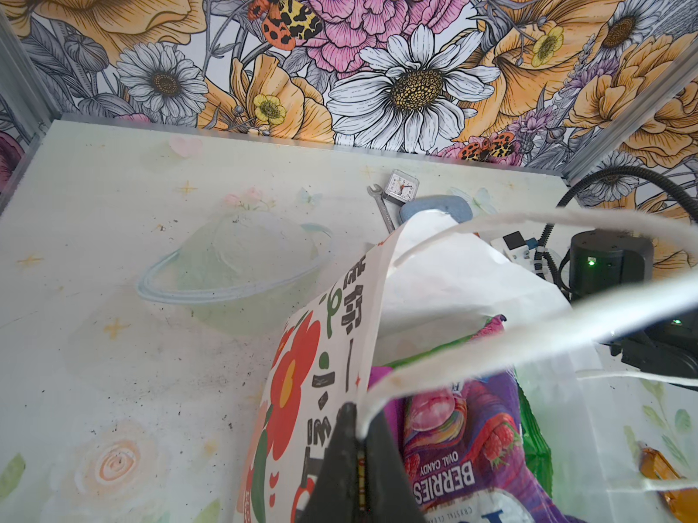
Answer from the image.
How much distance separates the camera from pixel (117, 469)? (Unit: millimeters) 301 mm.
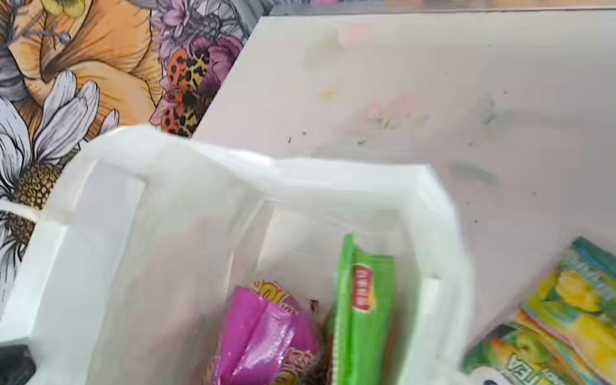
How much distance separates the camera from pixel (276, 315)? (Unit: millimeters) 276 mm.
